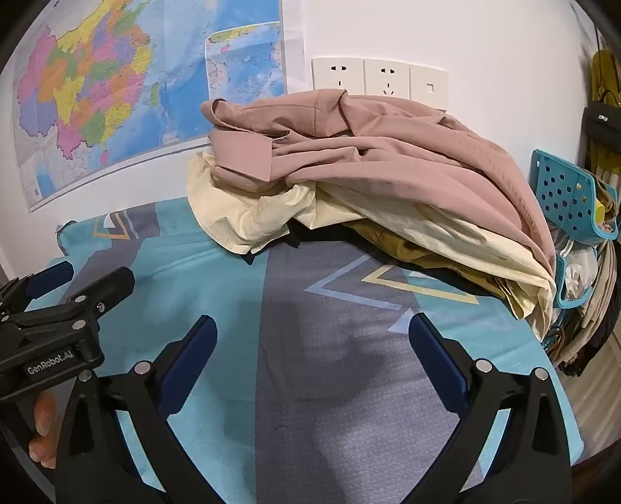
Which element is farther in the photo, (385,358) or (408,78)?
(408,78)

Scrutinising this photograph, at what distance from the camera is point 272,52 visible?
0.921ft

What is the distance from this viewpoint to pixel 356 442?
130mm

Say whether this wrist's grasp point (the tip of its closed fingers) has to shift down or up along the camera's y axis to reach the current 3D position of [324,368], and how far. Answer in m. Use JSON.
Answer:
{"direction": "down", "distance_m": 0.062}

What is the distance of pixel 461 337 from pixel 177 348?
0.24 meters

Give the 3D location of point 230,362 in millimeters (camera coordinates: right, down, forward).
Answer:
(-80, 104, 197)

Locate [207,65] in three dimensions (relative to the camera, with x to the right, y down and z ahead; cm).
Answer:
(-18.3, -31.8, 28.2)

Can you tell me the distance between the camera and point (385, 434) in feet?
0.43

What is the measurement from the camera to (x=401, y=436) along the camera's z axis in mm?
128

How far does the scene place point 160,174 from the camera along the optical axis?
0.38 meters

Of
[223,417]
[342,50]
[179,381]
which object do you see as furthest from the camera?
[342,50]

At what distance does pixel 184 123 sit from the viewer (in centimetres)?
33.6

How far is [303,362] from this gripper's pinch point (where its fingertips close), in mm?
86

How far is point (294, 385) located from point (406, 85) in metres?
0.43

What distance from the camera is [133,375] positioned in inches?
2.44

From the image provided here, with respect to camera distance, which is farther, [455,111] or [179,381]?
[455,111]

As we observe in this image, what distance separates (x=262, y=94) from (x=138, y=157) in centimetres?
27.9

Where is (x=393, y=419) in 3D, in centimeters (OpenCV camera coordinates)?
(6.0, 12.8, 14.1)

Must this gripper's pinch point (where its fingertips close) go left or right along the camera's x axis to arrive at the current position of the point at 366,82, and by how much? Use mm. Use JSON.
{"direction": "right", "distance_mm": 80}

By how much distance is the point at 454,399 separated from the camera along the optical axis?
65mm

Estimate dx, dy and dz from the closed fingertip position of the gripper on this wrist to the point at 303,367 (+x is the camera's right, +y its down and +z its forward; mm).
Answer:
(-11, 62, 58)

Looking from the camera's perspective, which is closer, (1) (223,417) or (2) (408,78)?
(1) (223,417)

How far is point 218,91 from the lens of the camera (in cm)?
31.3

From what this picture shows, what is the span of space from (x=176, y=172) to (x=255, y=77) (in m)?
0.23

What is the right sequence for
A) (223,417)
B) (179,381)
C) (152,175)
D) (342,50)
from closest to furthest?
1. (179,381)
2. (223,417)
3. (342,50)
4. (152,175)

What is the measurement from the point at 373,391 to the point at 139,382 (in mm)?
165

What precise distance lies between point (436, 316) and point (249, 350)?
7.55 inches
